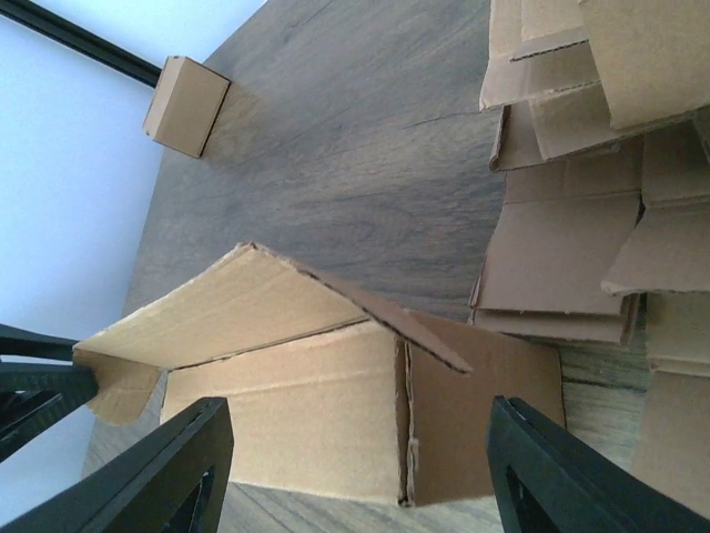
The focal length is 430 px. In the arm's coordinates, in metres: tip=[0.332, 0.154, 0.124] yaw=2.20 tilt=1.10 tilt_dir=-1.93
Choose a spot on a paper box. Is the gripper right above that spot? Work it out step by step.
Paper box: pixel (671, 455)
Spot straight below the gripper: (436, 427)
Gap right in the image ≈ 0.035 m
Gap up in the image ≈ -0.007 m
Image right, in the arm's axes = (cos(yaw), sin(yaw)) = (cos(2.20), sin(2.20)) = (-0.589, 0.808)
Image up, in the arm's axes = (-sin(yaw), cos(yaw)) = (-0.808, -0.589)
Move = gap right * image right + gap up * image up = 0.035 * (-0.589, 0.808) + (-0.007) * (-0.808, -0.589) = (-0.015, 0.032) m
New position = tip + move = (0.332, 0.154) + (-0.015, 0.032) = (0.317, 0.186) m
Length of the move = sqrt((-0.015)^2 + 0.032^2) = 0.035 m
Lined up (within 0.02 m)? 0.035 >= 0.02, so no
